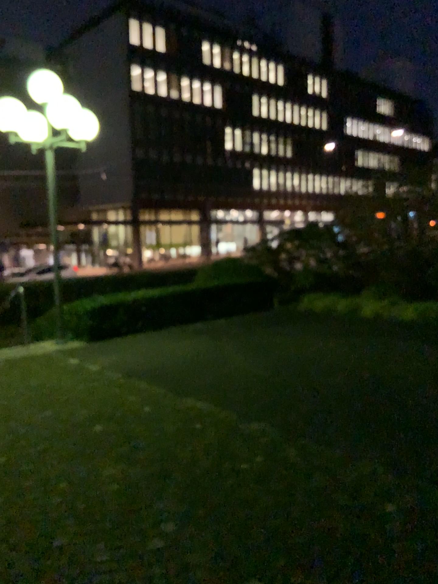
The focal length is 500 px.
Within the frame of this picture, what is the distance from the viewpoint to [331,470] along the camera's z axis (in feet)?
10.9

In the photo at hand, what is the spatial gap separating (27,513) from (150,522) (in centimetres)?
75

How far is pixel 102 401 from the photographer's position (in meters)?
4.89

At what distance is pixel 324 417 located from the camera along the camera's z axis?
4.28 metres

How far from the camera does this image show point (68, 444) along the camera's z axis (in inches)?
152

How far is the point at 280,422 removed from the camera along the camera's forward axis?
13.8ft

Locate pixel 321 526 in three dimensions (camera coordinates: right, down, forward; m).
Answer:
(0.56, 1.30, 2.66)

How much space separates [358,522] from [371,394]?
2264 millimetres

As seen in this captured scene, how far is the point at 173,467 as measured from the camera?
3422 millimetres

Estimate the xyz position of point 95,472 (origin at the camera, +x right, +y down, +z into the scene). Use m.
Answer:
(-0.83, 1.27, 3.37)

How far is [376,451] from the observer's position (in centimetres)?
359

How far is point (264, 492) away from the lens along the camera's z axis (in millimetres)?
3045

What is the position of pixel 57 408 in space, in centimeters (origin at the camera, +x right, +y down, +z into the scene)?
(-154, 117, 473)

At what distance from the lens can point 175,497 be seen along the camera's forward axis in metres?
3.02
